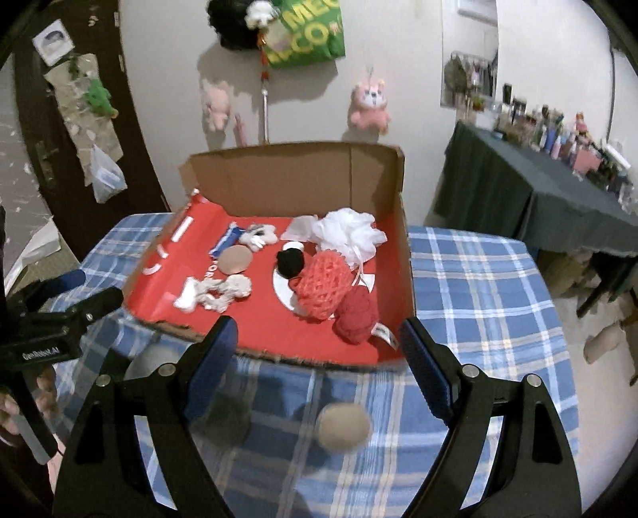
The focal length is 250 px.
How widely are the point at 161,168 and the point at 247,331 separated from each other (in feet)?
5.40

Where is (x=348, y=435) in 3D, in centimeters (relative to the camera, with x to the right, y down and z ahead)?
(2.1, 12.2, 13.2)

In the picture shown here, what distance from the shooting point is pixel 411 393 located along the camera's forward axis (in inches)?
8.31

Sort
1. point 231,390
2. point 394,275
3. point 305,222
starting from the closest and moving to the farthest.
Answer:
point 231,390 → point 394,275 → point 305,222

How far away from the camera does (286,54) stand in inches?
28.44

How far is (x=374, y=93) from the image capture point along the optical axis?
2.848 ft

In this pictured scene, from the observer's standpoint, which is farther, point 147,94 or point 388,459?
point 147,94

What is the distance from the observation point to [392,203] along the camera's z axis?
1.251 ft

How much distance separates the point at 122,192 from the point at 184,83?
75.3 cm

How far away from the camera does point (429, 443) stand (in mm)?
166

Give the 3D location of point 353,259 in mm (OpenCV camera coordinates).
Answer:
(47, 6, 316)

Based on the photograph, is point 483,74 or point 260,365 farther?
point 483,74

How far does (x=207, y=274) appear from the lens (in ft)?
1.16

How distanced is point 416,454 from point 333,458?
0.257 ft

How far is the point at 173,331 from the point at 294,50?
0.99 meters

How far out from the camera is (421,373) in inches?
3.26

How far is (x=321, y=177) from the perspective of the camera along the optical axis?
0.38m

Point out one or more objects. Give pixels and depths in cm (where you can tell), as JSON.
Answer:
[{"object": "cream scrunchie", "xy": [227, 293], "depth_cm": 29.2}, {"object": "black pompom", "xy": [291, 261], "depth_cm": 32.1}, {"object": "dark side table", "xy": [538, 191]}, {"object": "open cardboard box", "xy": [303, 167], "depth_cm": 36.9}, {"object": "blue plaid cloth", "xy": [479, 287], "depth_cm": 29.7}, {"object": "white mesh puff", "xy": [347, 235]}]
